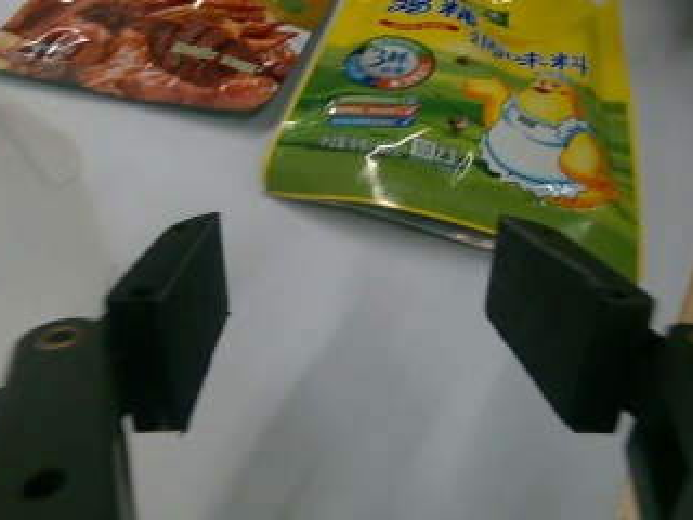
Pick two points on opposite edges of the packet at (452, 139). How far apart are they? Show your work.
Actual size ~ 15.5 cm
Endpoints: (276, 139), (631, 139)
Size in the image = 631 - 276 = 355 px
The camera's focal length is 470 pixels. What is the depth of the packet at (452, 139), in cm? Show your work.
Depth = focal length * actual size / size in the image = 470 * 15.5 / 355 = 20.5 cm
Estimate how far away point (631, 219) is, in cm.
18.1
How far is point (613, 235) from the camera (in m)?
0.17
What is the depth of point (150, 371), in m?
0.08
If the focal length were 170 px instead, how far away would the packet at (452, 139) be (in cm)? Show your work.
Depth = focal length * actual size / size in the image = 170 * 15.5 / 355 = 7.4 cm
